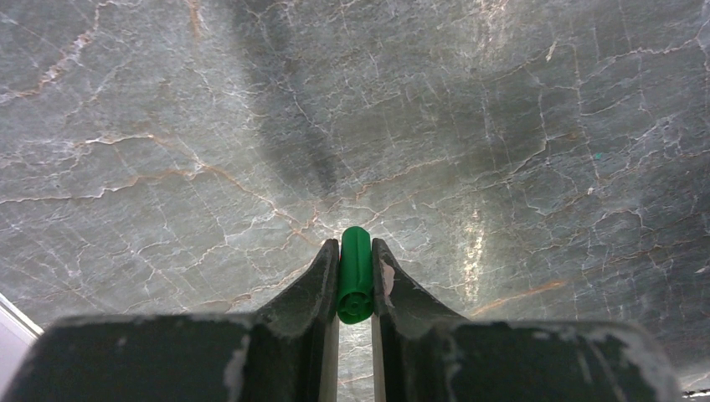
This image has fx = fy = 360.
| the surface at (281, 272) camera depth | 0.183 meters |
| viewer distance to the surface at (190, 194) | 0.152 meters |
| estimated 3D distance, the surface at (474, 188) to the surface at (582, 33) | 0.068 meters |
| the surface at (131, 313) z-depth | 0.194 meters |
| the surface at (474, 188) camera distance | 0.159 meters |
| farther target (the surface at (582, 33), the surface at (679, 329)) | The surface at (679, 329) |
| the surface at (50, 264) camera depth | 0.170 meters |
